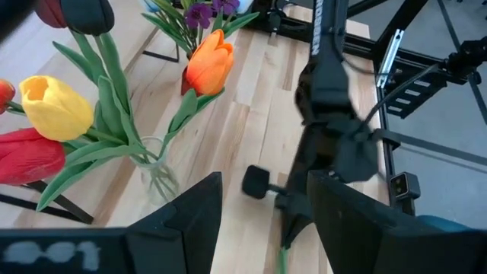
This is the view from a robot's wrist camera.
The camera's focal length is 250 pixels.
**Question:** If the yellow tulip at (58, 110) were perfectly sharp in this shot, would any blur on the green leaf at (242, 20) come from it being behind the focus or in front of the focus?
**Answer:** behind the focus

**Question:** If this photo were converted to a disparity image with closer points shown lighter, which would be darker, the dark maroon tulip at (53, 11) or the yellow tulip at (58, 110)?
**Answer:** the dark maroon tulip

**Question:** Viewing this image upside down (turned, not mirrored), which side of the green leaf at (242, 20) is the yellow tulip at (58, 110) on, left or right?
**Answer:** right

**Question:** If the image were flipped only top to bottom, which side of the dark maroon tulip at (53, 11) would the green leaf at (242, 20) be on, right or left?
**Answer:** right

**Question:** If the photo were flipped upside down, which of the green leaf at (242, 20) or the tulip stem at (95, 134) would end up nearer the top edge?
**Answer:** the tulip stem

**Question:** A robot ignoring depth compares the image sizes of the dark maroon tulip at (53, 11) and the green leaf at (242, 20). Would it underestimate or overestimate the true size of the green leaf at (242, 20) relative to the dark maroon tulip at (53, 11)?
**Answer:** underestimate

